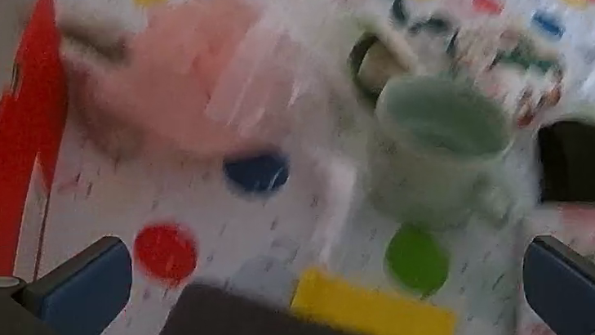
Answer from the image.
Input: Would a 20 cm gap between the fingers be too small for the green mug? (Y/N)
Output: N
Input: With respect to the picture, does the green mug head down or up to reach the yellow sponge?
Output: Down
Input: Horizontal centring check: should the green mug move left or right, with the camera held still?
Output: Left
Input: what sideways direction should the yellow sponge move in to be centred in the image horizontally?
Output: Left
